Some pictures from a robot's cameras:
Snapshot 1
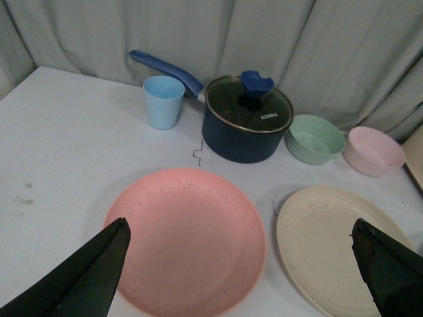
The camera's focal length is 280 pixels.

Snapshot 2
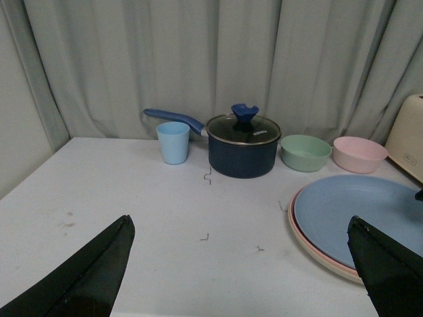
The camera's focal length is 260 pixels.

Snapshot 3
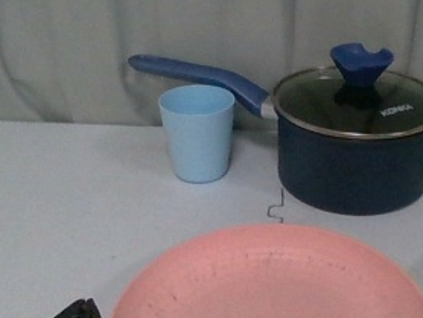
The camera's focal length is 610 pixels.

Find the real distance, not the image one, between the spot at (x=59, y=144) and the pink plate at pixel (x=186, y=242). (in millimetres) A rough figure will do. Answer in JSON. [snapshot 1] {"result_mm": 287}
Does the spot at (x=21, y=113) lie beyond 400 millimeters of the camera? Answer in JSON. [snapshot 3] {"result": true}
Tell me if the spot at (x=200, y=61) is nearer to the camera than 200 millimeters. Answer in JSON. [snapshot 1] {"result": false}
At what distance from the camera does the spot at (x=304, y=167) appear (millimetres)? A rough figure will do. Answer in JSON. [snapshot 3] {"result_mm": 573}
